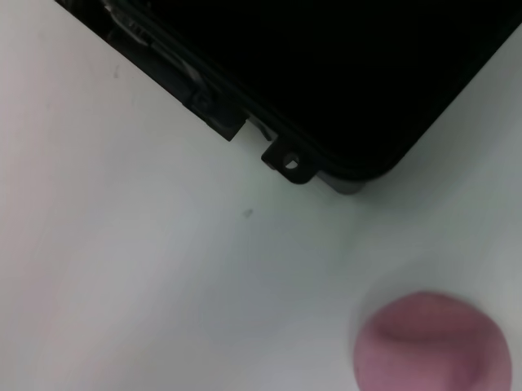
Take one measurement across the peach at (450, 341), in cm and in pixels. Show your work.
Actual size ≈ 7.2 cm
Edge pixels: (356, 341), (506, 341)
Size in pixels = 506 − 356 = 150 px
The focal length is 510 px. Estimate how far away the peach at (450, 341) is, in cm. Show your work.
Depth = focal length × actual size ÷ size in pixels = 510 × 7.2 ÷ 150 = 24.5 cm
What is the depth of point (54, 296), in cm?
29.8
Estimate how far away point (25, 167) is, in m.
0.309
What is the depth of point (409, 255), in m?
0.268
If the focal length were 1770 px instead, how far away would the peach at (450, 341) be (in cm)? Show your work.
Depth = focal length × actual size ÷ size in pixels = 1770 × 7.2 ÷ 150 = 85.0 cm
